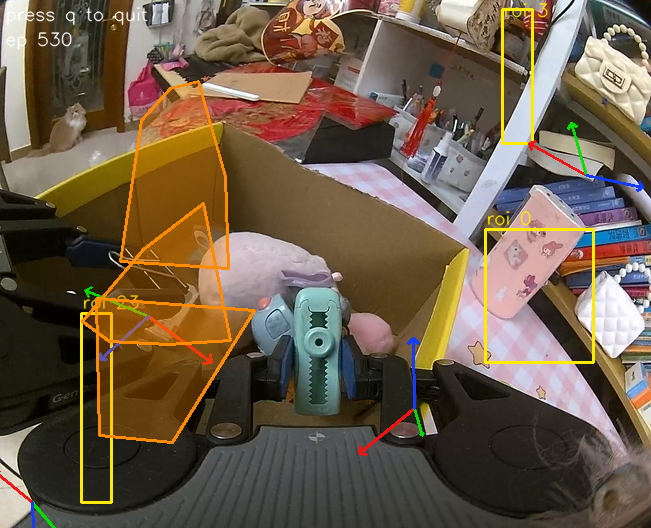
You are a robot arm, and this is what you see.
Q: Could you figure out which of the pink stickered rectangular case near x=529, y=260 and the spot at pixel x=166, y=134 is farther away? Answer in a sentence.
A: The spot at pixel x=166, y=134 is the more distant one.
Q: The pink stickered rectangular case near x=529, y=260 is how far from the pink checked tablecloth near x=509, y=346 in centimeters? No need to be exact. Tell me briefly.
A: Just about 11 cm.
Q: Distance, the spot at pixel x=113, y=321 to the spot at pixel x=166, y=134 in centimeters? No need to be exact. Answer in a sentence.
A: I'd say 49 cm.
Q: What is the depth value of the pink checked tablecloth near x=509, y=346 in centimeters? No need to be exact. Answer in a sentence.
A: Its depth is about 31 cm.
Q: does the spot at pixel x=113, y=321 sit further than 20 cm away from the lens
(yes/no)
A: no
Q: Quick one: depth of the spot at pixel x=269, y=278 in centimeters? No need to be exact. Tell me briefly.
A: Roughly 18 cm from the viewpoint.
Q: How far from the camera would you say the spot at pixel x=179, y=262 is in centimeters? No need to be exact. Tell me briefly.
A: Roughly 27 cm.
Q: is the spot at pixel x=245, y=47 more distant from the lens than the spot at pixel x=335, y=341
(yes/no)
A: yes
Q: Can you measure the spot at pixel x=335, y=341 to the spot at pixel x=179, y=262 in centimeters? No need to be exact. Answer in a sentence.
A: They're about 20 cm apart.
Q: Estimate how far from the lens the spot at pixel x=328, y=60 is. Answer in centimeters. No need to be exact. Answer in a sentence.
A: It's 67 cm away.
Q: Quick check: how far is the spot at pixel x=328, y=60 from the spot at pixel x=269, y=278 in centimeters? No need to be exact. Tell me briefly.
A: Close to 75 cm.
